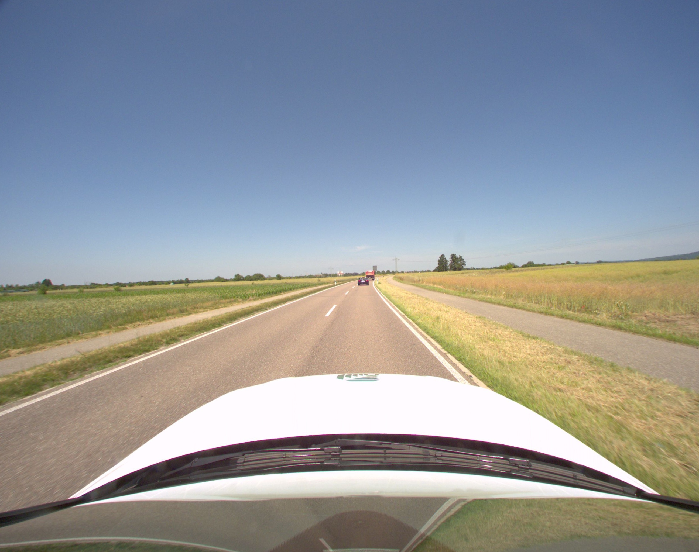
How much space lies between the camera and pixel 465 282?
25.8m

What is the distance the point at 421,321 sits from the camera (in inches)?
328

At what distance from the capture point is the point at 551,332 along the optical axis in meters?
7.82

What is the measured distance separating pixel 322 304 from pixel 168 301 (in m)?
11.7

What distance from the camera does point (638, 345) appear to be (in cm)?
618

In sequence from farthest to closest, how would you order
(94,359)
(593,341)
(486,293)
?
(486,293), (593,341), (94,359)

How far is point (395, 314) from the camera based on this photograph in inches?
407

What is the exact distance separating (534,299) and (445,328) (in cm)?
999

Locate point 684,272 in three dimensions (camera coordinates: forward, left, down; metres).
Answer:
(21.41, -27.03, -0.17)

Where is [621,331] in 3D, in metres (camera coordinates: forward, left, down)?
(7.58, -7.74, 1.64)

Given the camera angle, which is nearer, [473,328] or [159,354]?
[159,354]

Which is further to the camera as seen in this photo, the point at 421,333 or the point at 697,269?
the point at 697,269

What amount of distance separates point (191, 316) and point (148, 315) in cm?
202

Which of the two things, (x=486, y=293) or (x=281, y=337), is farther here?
(x=486, y=293)

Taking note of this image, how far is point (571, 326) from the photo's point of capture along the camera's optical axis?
8478 mm

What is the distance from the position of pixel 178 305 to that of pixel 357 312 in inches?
500

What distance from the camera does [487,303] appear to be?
613 inches

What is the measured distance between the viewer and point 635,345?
20.3ft

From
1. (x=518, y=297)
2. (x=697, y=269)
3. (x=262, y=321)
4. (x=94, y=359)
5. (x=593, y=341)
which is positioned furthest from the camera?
(x=697, y=269)

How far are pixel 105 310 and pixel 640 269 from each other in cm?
4598

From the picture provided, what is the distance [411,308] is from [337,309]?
332cm

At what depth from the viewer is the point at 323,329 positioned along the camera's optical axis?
24.6 feet

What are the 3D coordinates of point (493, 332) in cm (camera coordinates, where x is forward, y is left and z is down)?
(695, -371, 153)
